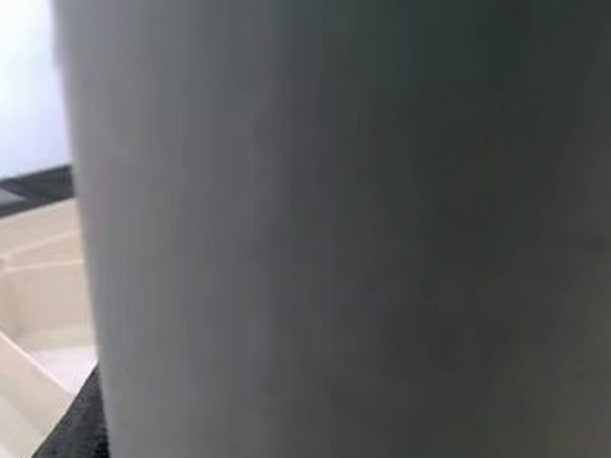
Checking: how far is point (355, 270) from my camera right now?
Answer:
2 in
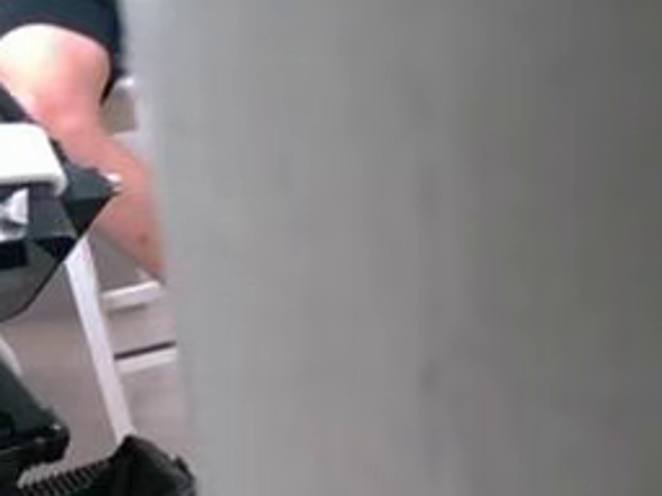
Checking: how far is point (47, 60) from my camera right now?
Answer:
41 in
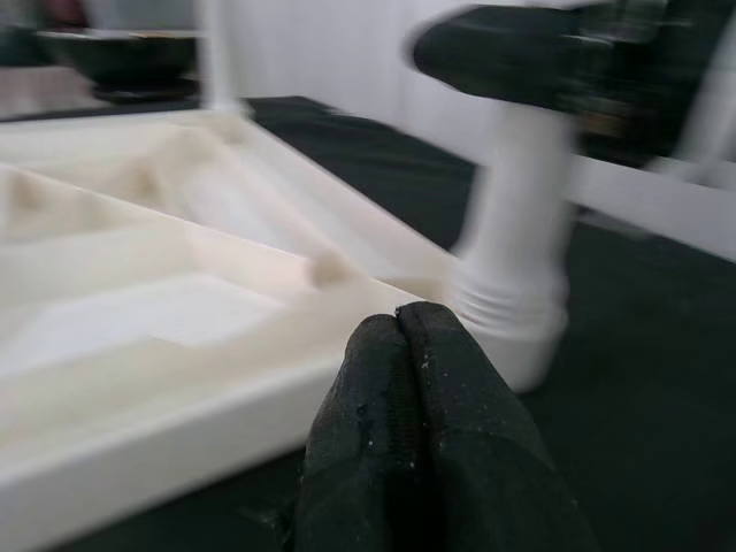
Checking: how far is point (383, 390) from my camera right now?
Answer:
3 in
